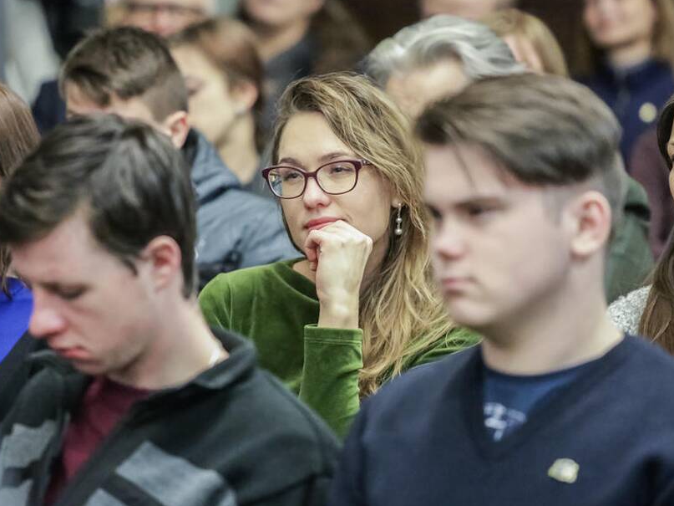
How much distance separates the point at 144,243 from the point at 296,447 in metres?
0.33

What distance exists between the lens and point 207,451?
145 inches

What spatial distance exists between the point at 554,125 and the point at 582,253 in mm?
163

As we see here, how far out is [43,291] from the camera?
3.76 metres

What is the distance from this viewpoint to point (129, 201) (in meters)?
3.69

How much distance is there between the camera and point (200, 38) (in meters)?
9.26

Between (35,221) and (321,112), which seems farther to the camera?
(321,112)

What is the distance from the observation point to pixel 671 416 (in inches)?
136

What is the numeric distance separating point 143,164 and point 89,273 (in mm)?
166

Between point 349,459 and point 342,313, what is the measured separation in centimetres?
131

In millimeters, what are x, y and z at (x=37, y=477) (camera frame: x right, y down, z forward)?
(-424, 318, 4009)

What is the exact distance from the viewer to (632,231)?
7271mm

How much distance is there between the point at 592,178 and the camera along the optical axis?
11.6ft

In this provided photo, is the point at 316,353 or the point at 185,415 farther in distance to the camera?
the point at 316,353

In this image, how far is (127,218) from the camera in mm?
3693

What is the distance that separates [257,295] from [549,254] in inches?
87.3

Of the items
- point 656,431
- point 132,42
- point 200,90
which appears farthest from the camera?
point 200,90

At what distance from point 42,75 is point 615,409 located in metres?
8.03

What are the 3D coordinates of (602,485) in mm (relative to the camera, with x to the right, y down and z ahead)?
(318, 278, 3402)

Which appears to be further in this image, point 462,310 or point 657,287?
point 657,287

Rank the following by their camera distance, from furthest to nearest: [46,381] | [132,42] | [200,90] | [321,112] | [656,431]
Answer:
[200,90], [132,42], [321,112], [46,381], [656,431]

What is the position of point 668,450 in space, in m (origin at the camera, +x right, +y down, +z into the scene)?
(0.39, 0.23, 3.38)

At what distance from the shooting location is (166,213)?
148 inches
